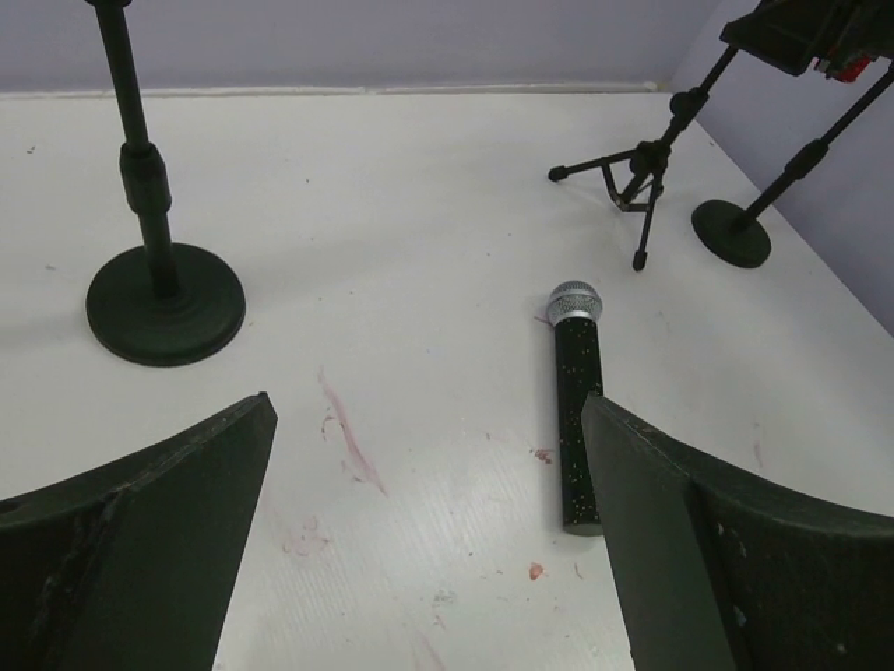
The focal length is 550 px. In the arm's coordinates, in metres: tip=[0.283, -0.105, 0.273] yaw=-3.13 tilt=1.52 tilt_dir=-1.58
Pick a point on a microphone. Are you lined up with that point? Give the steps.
Microphone: at (576, 304)
Where the gripper would land, going straight down: (329, 602)
Offset right in the picture ≈ 0.185 m
Offset up in the picture ≈ 0.250 m
Picture right, in the arm's axes = (cos(yaw), sin(yaw)) = (cos(-3.13), sin(-3.13)) = (-1.000, -0.012)
Picture up, in the arm's axes = (-sin(yaw), cos(yaw)) = (0.012, -1.000)
Move = offset right · picture right + offset up · picture up = 0.185 · (-1.000, -0.012) + 0.250 · (0.012, -1.000) = (-0.182, -0.252) m
Target = tip + move = (0.283, -0.105) + (-0.182, -0.252) = (0.101, -0.357) m
Length of the move = √((-0.182)² + (-0.252)²) = 0.311 m
Lined up (within 0.02 m)? 0.311 ≥ 0.02, so no
